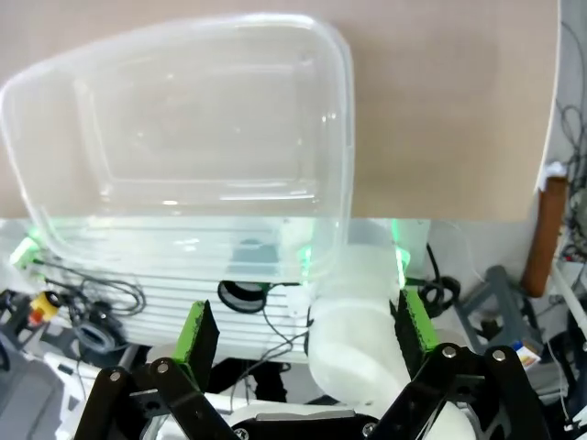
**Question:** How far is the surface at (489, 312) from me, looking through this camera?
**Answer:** About 59.9 inches.

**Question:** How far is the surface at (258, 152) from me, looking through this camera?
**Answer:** About 12.7 inches.

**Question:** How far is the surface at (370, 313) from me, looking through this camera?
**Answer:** About 14.4 inches.

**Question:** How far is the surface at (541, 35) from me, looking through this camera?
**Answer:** About 8.3 inches.

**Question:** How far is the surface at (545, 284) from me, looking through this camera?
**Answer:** About 51.3 inches.

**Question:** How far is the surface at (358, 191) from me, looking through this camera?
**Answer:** About 13.0 inches.

